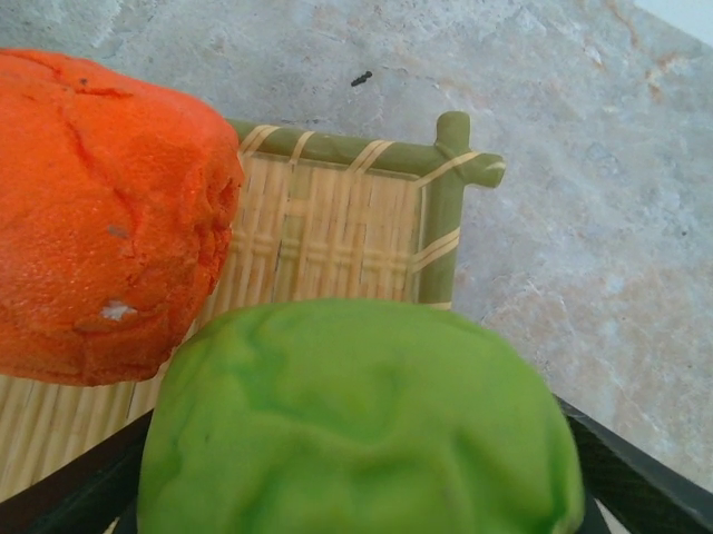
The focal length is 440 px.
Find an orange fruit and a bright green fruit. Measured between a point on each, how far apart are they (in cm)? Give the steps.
Orange fruit: pixel (106, 211), depth ≈ 6.1 cm
Bright green fruit: pixel (357, 423), depth ≈ 6.0 cm
Difference in the image plane ≈ 4.6 cm
Depth difference = 6.1 − 6.0 = 0.1 cm
Straight-line distance = √(difference in the image plane² + depth difference²) = √(4.6² + 0.1²) = 4.6 cm
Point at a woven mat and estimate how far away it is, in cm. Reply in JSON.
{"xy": [334, 223], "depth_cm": 12.0}
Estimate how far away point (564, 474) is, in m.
0.06
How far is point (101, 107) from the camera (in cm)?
6.2
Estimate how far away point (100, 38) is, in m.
0.13
